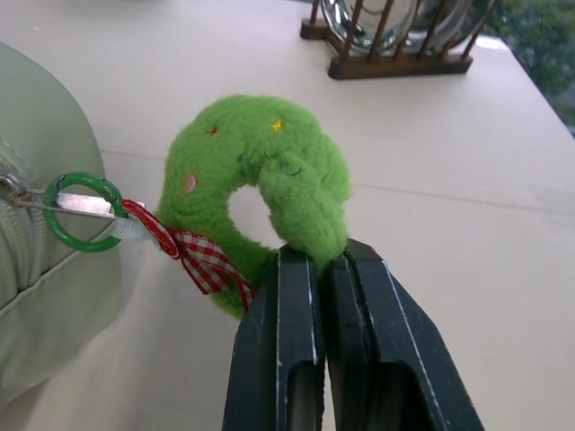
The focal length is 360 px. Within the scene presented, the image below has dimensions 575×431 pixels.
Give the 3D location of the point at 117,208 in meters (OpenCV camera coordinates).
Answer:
(-0.055, -0.002, 0.115)

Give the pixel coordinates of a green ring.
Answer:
(82,210)

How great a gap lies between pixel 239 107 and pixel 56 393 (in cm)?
17.8

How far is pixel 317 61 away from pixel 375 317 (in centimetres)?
44.7

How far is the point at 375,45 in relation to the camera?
0.40 m

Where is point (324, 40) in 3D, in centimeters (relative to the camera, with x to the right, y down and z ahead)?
(5.8, -24.4, 49.0)

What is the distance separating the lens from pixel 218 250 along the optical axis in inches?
3.79

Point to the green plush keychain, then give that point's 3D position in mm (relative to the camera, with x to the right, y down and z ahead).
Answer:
(260, 170), at (-6, -12, 94)

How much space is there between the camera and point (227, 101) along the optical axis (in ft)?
0.33

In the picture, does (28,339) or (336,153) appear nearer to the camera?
(336,153)

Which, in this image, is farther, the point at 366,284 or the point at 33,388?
the point at 33,388

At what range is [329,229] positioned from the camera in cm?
8.1

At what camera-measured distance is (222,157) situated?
0.10 meters

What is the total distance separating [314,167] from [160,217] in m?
0.05

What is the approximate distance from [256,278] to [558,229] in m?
0.34

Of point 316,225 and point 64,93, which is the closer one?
point 316,225

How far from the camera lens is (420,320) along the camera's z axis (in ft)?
0.21

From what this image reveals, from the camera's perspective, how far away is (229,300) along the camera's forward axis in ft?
0.32

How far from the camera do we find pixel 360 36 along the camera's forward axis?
41.2 cm
